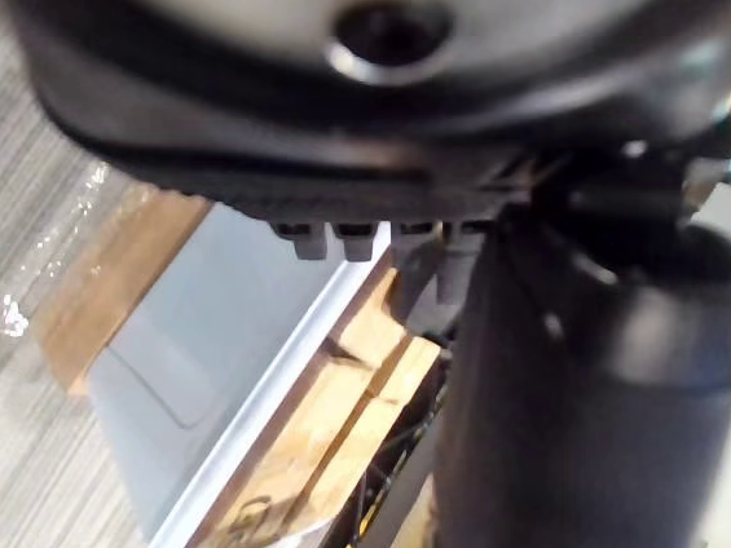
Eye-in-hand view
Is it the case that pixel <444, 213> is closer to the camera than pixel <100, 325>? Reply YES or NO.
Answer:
YES
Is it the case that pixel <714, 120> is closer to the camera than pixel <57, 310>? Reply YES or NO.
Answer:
YES
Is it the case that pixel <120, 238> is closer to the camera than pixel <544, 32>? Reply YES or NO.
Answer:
NO
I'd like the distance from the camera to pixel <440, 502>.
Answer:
6.7 cm
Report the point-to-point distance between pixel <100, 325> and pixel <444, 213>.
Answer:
71.1 cm
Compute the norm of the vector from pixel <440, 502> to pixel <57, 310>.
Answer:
81.1 cm
